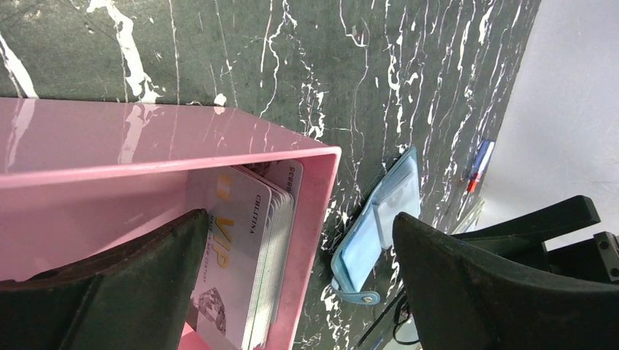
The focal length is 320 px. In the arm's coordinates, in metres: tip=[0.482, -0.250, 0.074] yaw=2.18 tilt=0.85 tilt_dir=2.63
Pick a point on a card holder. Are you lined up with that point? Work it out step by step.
Card holder: at (394, 196)
Spot straight below the gripper: (231, 174)
Offset right in the image ≈ 0.174 m
Offset up in the image ≈ -0.092 m
Image right, in the arm's axes = (cos(yaw), sin(yaw)) = (cos(2.18), sin(2.18)) = (-0.572, 0.820)
Image up, in the arm's axes = (-sin(yaw), cos(yaw)) = (-0.820, -0.572)
Move = offset right * image right + offset up * image up = 0.174 * (-0.572, 0.820) + (-0.092) * (-0.820, -0.572) = (-0.024, 0.195) m
Target = tip + move = (0.482, -0.250) + (-0.024, 0.195) = (0.458, -0.055) m
Distance to move = sqrt((-0.024)^2 + 0.195^2) = 0.196 m
Lined up (within 0.02 m)? 0.196 >= 0.02, so no
